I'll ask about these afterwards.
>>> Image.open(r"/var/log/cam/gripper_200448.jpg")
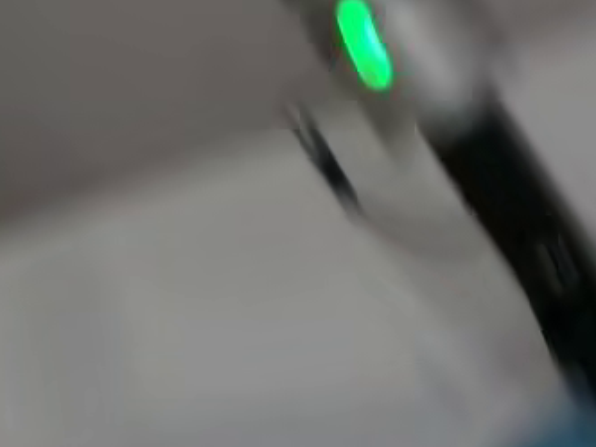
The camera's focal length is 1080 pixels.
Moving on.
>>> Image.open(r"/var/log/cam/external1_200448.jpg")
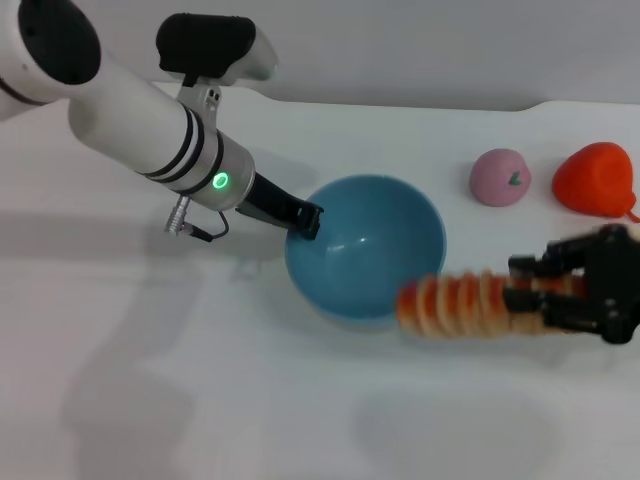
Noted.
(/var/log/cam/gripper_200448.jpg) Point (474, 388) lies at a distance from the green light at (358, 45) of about 25 centimeters.
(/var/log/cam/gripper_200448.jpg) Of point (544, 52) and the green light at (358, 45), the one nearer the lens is the green light at (358, 45).
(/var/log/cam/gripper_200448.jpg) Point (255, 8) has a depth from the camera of 119 centimeters.
